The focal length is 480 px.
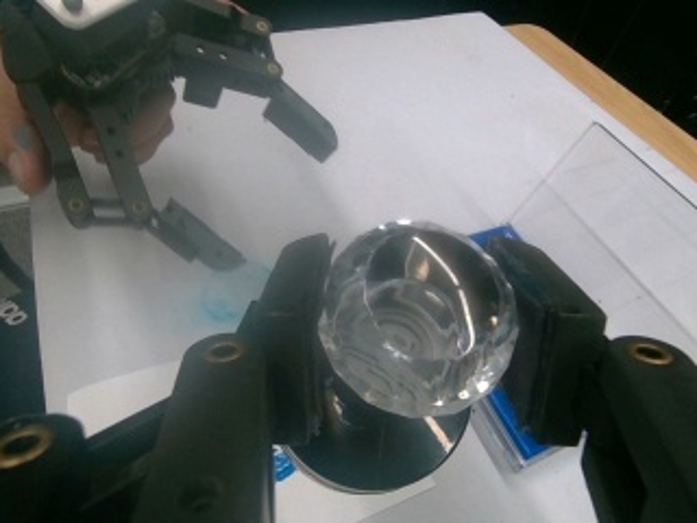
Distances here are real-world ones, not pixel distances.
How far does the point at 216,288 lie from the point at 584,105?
400mm

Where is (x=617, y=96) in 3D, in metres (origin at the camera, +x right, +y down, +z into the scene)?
(0.301, -0.184, 0.514)

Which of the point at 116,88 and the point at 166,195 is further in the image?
the point at 166,195

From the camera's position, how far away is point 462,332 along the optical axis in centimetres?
8.0

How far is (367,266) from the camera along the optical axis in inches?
3.34

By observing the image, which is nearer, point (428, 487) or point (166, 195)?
point (428, 487)

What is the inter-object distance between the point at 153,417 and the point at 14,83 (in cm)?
20.5

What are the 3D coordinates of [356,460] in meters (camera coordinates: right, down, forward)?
(0.002, 0.039, 0.093)

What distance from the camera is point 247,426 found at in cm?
5.7

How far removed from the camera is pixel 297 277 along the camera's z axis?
0.086 m

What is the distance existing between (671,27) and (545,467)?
1534 millimetres

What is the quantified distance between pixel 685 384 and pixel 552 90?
19.01 inches

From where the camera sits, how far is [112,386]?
0.239 m

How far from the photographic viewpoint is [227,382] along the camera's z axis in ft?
0.212

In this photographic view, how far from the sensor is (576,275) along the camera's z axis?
314 mm

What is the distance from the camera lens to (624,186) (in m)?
0.262

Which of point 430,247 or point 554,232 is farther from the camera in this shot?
point 554,232

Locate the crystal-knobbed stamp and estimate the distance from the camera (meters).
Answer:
[417, 319], 0.082 meters
